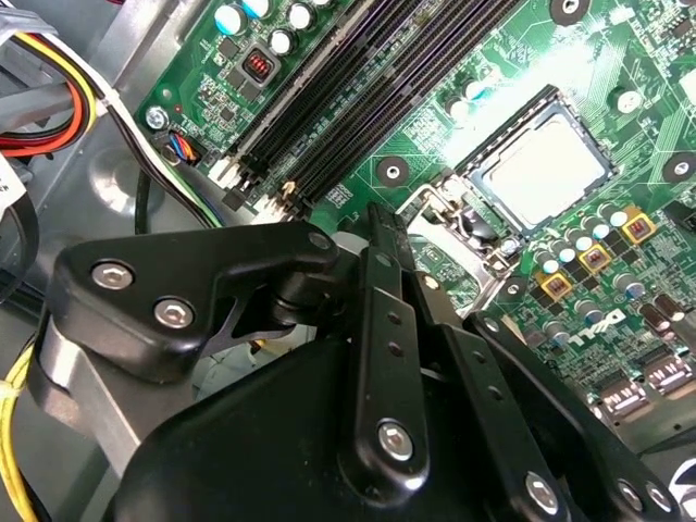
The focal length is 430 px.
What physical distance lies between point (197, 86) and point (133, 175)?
53 millimetres

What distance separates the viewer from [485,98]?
14.6 centimetres

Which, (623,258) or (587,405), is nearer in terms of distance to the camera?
(623,258)

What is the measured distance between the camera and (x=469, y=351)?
0.095 metres

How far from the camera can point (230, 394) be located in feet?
0.227

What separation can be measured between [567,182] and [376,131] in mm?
71

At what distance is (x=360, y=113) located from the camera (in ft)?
0.476

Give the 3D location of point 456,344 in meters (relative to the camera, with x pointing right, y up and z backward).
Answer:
(0.024, -0.019, -0.096)

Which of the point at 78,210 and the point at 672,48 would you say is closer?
the point at 672,48

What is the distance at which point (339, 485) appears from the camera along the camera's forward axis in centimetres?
6.2

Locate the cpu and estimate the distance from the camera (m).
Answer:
(543, 169), 0.151 m

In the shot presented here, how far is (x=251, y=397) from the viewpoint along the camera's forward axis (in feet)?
0.227

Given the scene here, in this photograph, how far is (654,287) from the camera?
0.604 ft

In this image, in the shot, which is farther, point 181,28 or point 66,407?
point 181,28

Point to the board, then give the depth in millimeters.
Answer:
(435, 121), 150 millimeters

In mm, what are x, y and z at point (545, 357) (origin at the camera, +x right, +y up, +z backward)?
(95, -47, -205)

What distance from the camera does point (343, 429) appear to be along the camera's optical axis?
68 millimetres

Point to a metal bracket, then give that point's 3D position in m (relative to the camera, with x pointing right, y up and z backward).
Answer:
(448,212), at (0.039, 0.017, -0.164)

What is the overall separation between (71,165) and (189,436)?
15.2 centimetres

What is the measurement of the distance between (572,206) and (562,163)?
0.019m
